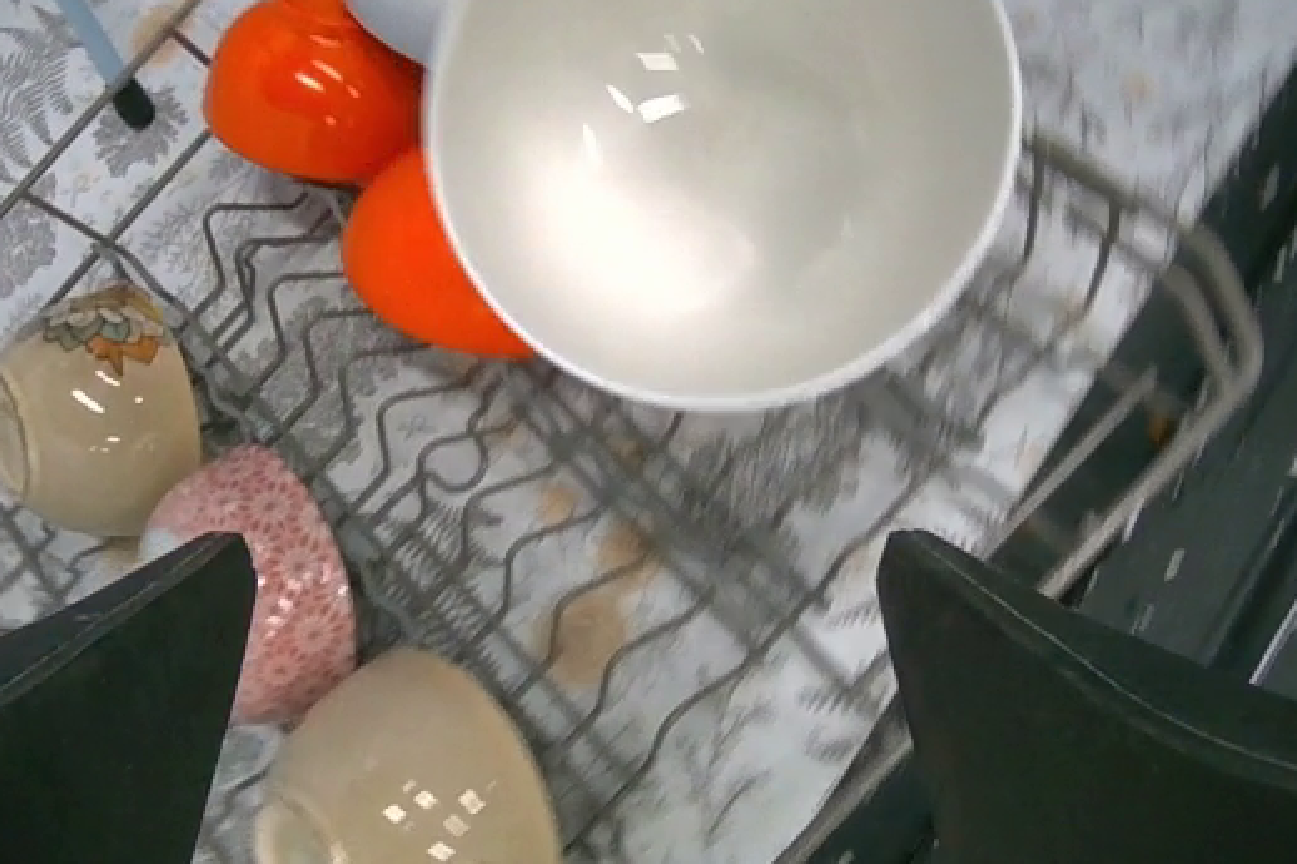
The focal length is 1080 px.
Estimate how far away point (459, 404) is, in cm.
48.9
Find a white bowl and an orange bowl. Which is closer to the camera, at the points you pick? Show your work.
White bowl: at (719, 123), depth ≈ 26.2 cm
Orange bowl: at (314, 93), depth ≈ 45.1 cm
Comparison: 26.2 < 45.1
Closer: white bowl
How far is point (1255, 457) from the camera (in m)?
0.383
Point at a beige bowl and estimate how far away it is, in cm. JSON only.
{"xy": [409, 840], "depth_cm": 34.1}
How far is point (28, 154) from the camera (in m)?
0.622
